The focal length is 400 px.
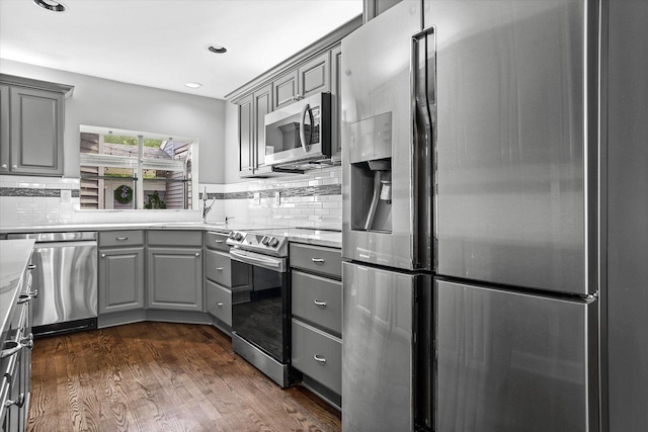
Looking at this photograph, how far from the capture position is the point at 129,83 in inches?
169

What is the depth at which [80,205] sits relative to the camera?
4.15 m

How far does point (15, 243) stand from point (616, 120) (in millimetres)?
2511

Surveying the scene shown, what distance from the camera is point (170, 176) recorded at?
485 cm

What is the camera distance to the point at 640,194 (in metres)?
1.00

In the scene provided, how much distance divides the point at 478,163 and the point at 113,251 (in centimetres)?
340

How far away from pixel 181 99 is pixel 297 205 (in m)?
2.11

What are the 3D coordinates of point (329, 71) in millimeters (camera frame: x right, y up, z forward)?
(38, 989, 2750)

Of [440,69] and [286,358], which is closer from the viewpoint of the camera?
[440,69]

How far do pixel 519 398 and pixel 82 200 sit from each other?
4.49 m

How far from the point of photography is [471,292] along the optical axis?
1.25 meters

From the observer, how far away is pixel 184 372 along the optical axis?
264 centimetres

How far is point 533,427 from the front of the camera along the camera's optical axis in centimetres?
110

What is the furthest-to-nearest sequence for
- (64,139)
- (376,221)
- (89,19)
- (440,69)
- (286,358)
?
(64,139)
(89,19)
(286,358)
(376,221)
(440,69)

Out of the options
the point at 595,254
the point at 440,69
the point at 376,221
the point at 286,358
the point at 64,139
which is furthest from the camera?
the point at 64,139

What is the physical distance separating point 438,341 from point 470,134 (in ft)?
2.26

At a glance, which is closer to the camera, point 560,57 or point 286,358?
point 560,57

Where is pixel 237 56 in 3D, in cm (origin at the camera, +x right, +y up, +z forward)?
(-77, 142, 358)

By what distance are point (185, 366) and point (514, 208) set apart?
243 cm

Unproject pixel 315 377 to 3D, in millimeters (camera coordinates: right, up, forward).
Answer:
(-47, -887, 2203)

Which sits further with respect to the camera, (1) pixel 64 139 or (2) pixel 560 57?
(1) pixel 64 139

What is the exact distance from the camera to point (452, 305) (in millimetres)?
1311

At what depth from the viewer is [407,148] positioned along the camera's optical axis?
1455mm
